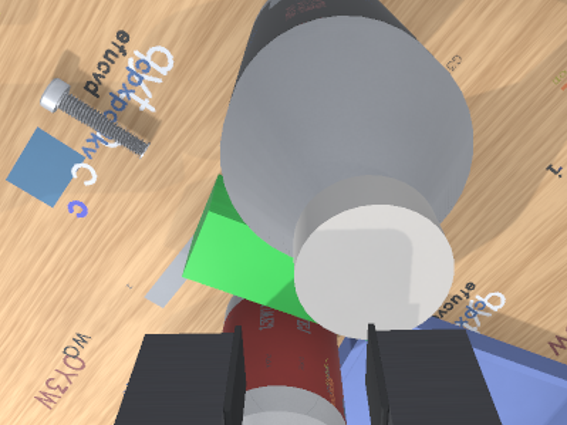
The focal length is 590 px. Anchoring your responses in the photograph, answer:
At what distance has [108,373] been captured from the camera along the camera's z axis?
0.372 m

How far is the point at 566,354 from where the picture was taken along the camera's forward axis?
1.194ft

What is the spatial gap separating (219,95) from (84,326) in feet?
0.544

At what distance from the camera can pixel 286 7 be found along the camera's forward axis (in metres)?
0.204

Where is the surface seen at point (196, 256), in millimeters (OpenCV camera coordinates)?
(-41, 21, 283)

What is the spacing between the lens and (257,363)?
273mm

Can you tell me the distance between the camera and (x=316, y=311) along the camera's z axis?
0.114 m

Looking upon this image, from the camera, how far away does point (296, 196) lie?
129 mm

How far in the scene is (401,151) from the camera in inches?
5.01

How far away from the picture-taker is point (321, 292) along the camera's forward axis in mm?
112

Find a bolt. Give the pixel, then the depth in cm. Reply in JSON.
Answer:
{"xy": [88, 115], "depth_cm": 28.5}

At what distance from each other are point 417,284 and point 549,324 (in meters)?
0.284

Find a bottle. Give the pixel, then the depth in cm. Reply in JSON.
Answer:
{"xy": [343, 125], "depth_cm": 12.9}

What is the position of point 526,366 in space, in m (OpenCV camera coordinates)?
(0.144, 0.091, 0.345)

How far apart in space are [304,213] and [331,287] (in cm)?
1.6

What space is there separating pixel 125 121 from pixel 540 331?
0.270m
